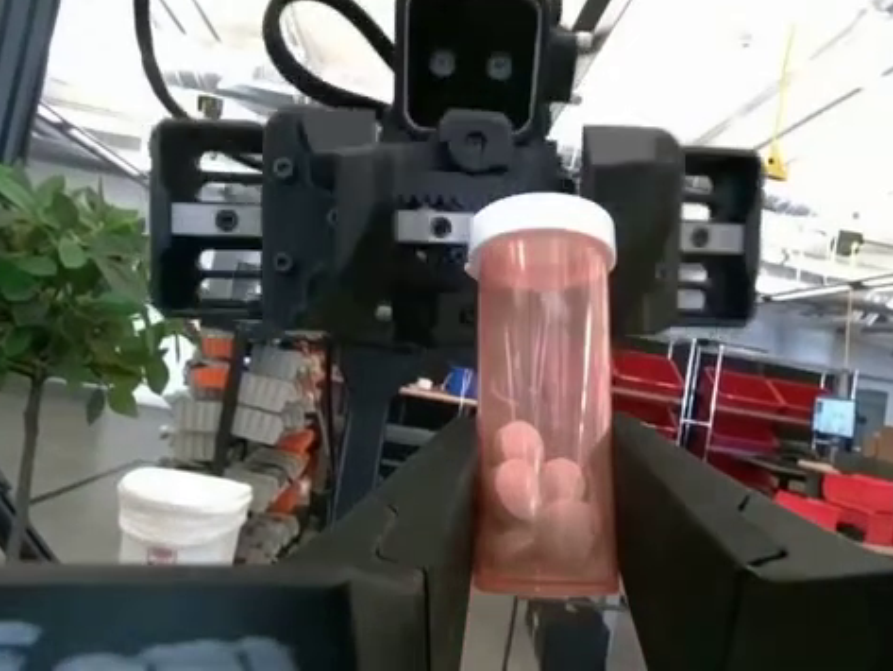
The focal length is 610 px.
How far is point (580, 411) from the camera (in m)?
0.10
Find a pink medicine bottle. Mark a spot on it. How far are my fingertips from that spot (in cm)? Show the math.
Where the fingertips would meet: pixel (535, 437), depth ≈ 10.9 cm
Pink medicine bottle: pixel (542, 235), depth ≈ 10.8 cm
Forward = object depth - fingertip depth = 10.8 - 10.9 = -0.1 cm
Right of the fingertips ≈ 0.1 cm
Down from the fingertips ≈ -3.6 cm
Total distance = √(forward² + right² + down²) = √((-0.1)² + 0.1² + (-3.6)²) = 3.6 cm
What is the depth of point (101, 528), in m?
3.17
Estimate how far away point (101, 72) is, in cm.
392.9
